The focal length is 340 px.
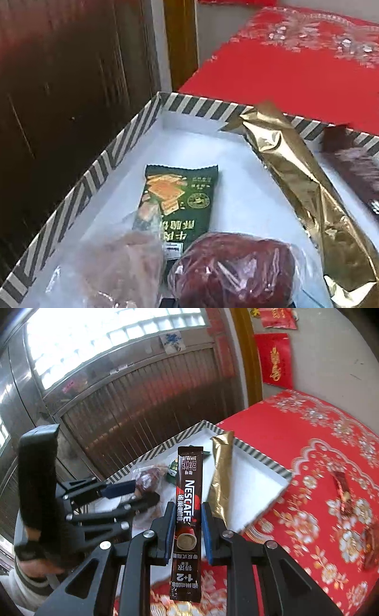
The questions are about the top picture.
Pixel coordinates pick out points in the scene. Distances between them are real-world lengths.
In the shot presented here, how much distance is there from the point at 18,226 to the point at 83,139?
0.599ft

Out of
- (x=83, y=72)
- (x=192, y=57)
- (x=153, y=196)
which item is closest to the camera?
(x=153, y=196)

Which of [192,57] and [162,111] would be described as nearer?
[162,111]

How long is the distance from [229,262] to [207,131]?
18.7 cm

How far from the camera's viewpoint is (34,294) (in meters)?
0.17

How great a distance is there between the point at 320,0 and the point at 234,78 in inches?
15.07

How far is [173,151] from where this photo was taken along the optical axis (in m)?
0.27

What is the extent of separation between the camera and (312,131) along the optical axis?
0.24 meters

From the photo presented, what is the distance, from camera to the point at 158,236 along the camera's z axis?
7.15 inches

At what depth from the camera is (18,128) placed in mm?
420

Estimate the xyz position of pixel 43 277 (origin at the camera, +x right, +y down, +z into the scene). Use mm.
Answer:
(-88, 69, 180)

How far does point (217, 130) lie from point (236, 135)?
0.051ft

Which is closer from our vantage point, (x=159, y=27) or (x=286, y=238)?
(x=286, y=238)

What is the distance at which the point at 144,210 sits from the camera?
21.7 centimetres

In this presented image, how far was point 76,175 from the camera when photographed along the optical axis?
55.5 cm

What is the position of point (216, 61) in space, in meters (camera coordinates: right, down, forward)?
(0.031, -0.116, 0.416)

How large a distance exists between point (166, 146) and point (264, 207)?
0.10 metres

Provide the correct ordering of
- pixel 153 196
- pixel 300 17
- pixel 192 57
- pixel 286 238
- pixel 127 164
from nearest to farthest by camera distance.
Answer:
pixel 286 238 → pixel 153 196 → pixel 127 164 → pixel 300 17 → pixel 192 57

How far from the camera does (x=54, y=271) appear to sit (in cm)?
18.7

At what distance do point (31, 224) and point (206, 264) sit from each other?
1.444 ft

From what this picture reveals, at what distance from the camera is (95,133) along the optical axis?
586mm

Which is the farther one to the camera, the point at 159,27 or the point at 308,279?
the point at 159,27

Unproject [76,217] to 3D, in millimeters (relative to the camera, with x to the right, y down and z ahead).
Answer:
(-72, 37, 205)
